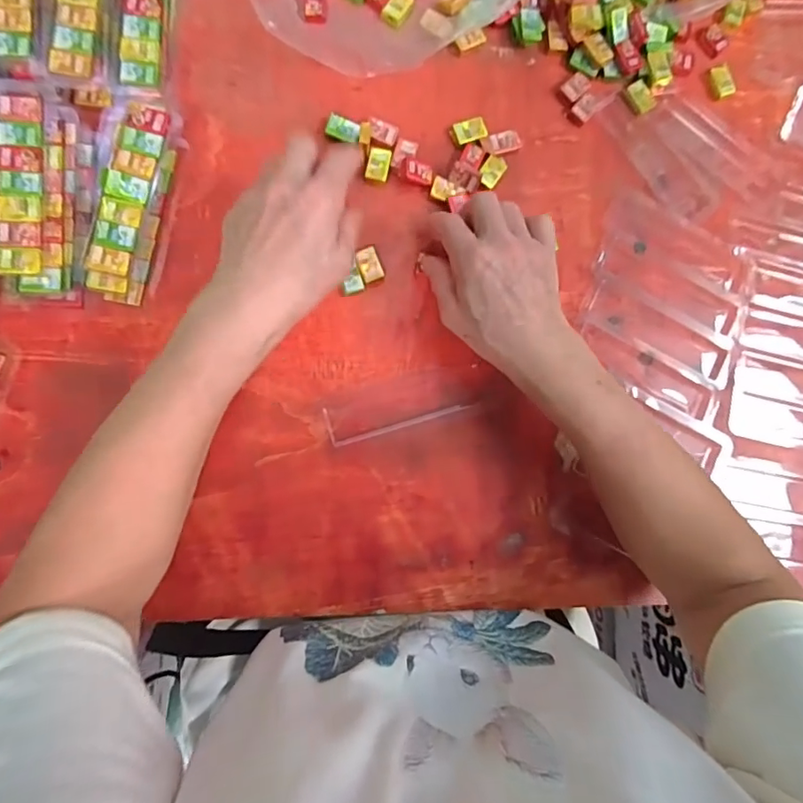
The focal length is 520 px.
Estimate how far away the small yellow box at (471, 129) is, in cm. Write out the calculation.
Edges: (451, 136), (486, 125)
True size ≈ 2.9 cm
Size in pixels = √((486 - 451)² + (136 - 125)²) = 37 px
Distance = focal length × true size / size in pixels = 520 × 2.9 / 37 = 40.8 cm
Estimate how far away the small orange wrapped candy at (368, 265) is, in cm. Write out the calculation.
Edges: (362, 248), (376, 282)
True size ≈ 2.8 cm
Size in pixels = √((376 - 362)² + (282 - 248)²) = 37 px
Distance = focal length × true size / size in pixels = 520 × 2.8 / 37 = 39.4 cm
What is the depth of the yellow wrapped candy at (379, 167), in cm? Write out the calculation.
Edges: (381, 147), (374, 182)
True size ≈ 2.8 cm
Size in pixels = √((381 - 374)² + (182 - 147)²) = 36 px
Distance = focal length × true size / size in pixels = 520 × 2.8 / 36 = 40.4 cm
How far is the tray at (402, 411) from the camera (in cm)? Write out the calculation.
Edges: (325, 425), (484, 378)
True size ≈ 12.8 cm
Size in pixels = √((484 - 325)² + (425 - 378)²) = 166 px
Distance = focal length × true size / size in pixels = 520 × 12.8 / 166 = 40.1 cm
